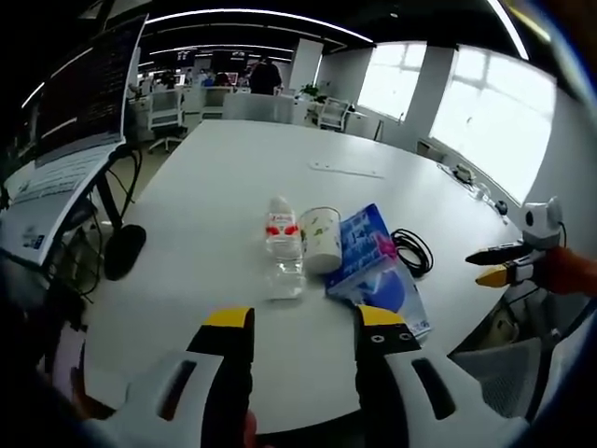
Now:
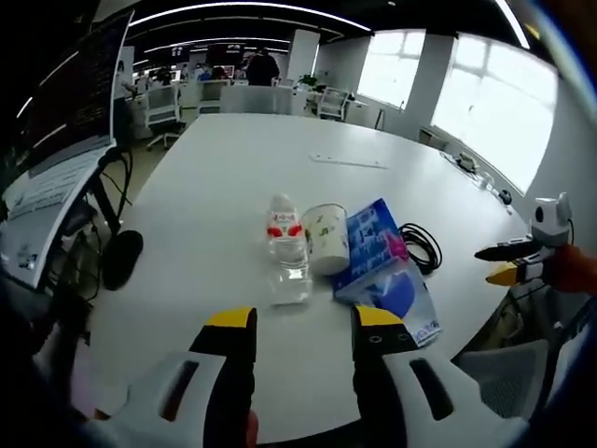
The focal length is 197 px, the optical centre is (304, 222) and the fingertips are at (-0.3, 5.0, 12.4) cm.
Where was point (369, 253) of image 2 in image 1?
[361, 253]
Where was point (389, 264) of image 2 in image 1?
[378, 262]
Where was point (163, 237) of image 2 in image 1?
[165, 234]
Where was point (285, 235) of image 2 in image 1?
[282, 234]
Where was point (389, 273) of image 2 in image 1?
[378, 270]
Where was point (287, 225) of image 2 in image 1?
[284, 225]
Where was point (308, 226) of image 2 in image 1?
[304, 227]
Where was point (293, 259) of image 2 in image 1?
[288, 256]
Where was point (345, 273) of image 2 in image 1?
[338, 272]
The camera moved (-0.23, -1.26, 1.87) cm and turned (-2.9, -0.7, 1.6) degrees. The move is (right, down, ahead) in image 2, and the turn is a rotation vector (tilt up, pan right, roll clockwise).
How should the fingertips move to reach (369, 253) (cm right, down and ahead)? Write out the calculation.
Match in image 1: (361, 253)
Lens distortion: small
With the camera's turn undone = (361, 253) rotated by (2.9, 0.7, -1.6) degrees = (364, 241)
Disparity in y = 241 - 253 = -12 px
Pixels from centre = 241 - 222 = 19 px
Depth = (focal length × move down - pixels from centre × move ahead) / disparity = (197 × (-1.26) - 19 × 1.87) / (-12) = (-248.22 - 35.53) / (-12) = -283.75 / (-12) = 23.6 cm
Right of the camera ≈ 8.2 cm
Down from the camera ≈ 3.9 cm
From the fingertips = (right, down, depth) - fingertips = (8.2, 3.9, 23.6) - (-0.3, 5.0, 12.4) = (8.5, -1.1, 11.2) cm
Between the fingers? no
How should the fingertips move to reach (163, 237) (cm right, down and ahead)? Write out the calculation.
Match in image 1: (165, 234)
Lens distortion: too large to triangulate
Estimated depth ≈ 25.4 cm
Right of the camera ≈ -22.3 cm
Down from the camera ≈ 2.4 cm
From the fingertips = (right, down, depth) - fingertips = (-22.3, 2.4, 25.4) - (-0.3, 5.0, 12.4) = (-22.0, -2.6, 13.0) cm
Between the fingers? no
